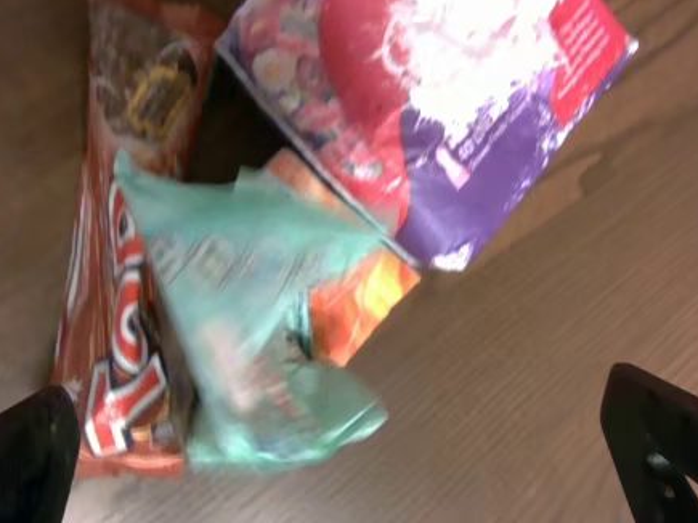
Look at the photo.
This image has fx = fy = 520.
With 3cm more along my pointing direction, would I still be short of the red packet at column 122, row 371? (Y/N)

Y.

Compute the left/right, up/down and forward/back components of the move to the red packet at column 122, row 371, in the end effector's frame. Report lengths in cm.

6cm to the left, then 3cm down, then 6cm forward.

